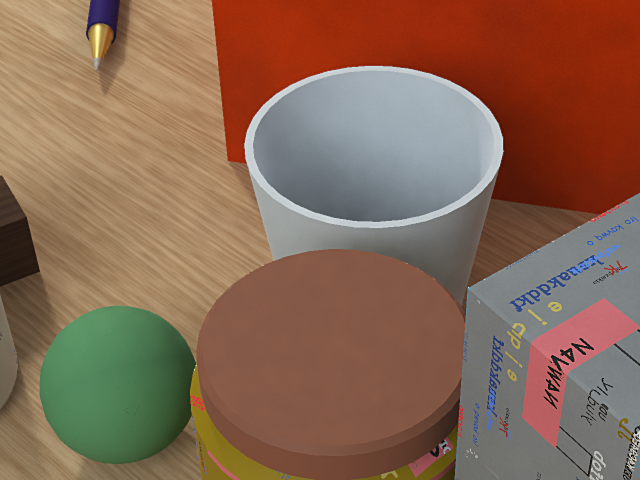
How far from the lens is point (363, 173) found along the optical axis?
51.5 centimetres

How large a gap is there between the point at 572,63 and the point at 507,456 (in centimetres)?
24.0

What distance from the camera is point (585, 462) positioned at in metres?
0.295

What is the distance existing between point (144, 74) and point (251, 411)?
331mm

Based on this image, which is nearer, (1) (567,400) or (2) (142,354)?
(1) (567,400)

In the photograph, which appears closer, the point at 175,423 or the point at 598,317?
the point at 598,317

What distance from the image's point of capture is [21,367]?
51.5cm

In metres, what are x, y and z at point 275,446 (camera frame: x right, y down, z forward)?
(-0.012, 0.057, 0.356)

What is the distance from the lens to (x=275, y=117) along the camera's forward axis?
0.479 meters

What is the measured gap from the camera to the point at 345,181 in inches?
20.32

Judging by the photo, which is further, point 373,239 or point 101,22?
point 101,22

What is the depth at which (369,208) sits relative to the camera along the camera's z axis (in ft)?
1.723

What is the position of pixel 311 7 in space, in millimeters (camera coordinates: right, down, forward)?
(-4, -96, 536)

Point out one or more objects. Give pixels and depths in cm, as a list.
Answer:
- jar (330, 372): 37.2 cm

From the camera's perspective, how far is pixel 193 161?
607mm

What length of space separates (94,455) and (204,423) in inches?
3.46

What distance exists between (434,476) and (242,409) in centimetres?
5.8

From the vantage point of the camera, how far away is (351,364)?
0.374 metres
